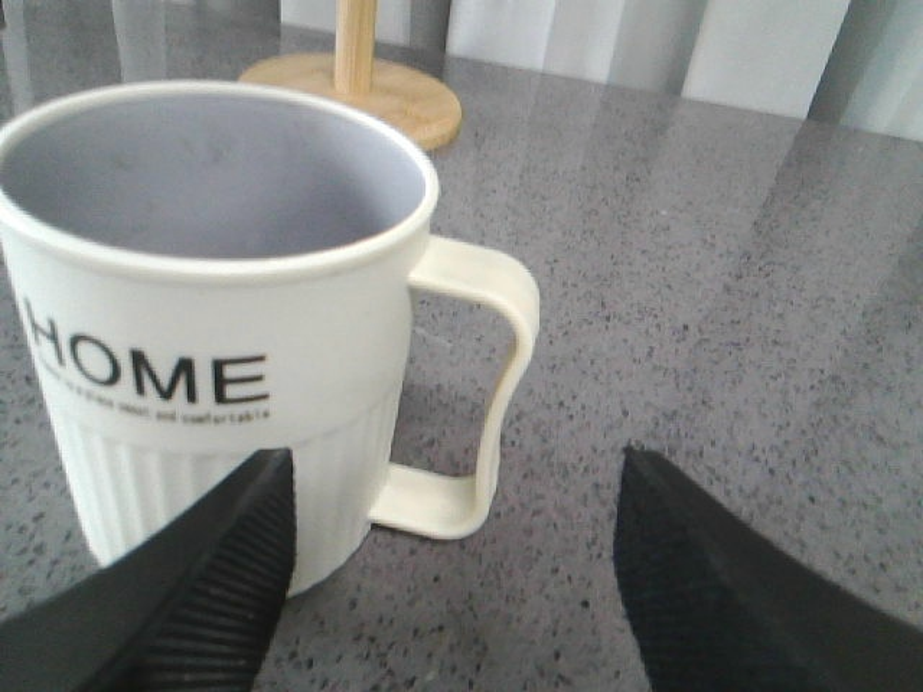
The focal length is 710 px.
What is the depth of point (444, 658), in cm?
16.8
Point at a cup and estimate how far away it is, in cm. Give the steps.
Pixel: (219, 245)
Edges: (215, 82), (350, 552)
Span in pixels = √((350 − 215)² + (552 − 82)²) = 489 px
Actual span ≈ 11.9 cm
Distance = focal length × actual span ÷ span in pixels = 710 × 11.9 ÷ 489 = 17.3 cm
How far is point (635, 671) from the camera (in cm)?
17.2
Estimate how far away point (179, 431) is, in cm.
12.8
